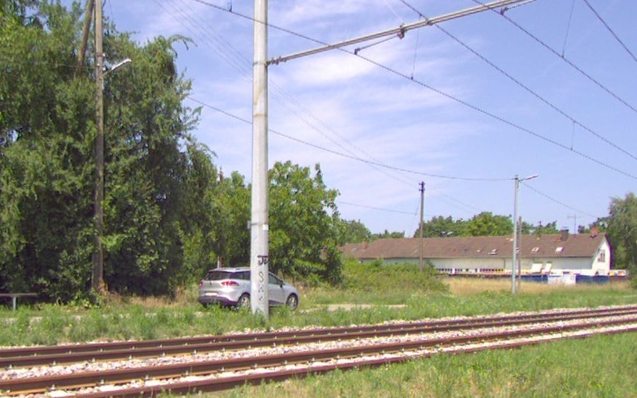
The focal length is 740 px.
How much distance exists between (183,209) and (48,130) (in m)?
7.25

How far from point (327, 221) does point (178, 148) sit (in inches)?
962

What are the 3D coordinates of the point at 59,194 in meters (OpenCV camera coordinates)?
(-8.12, -0.23, 22.55)

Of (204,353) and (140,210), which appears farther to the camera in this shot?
(140,210)

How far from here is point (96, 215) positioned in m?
21.7

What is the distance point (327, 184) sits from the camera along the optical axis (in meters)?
50.7

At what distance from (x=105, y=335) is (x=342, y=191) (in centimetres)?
3805

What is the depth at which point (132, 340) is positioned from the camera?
38.9 feet

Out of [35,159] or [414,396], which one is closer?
[414,396]

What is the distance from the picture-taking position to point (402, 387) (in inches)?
245

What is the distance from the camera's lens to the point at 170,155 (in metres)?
24.1

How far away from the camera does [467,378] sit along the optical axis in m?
6.98

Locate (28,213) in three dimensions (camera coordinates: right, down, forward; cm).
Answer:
(-865, 33, 2123)

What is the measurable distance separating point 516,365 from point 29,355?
661cm

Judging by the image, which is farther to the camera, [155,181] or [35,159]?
[155,181]

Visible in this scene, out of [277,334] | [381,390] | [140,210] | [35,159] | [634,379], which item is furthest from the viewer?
[140,210]

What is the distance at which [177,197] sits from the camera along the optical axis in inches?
1011

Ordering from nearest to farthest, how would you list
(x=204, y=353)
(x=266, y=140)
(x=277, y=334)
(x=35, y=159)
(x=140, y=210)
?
(x=204, y=353) < (x=277, y=334) < (x=266, y=140) < (x=35, y=159) < (x=140, y=210)

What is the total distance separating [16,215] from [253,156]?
316 inches

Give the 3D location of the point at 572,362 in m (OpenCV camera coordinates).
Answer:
(2.83, 1.82, 9.10)

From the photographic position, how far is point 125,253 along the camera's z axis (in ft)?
75.9

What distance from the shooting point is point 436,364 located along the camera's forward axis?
765 centimetres

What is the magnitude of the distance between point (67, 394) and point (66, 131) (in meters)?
16.2
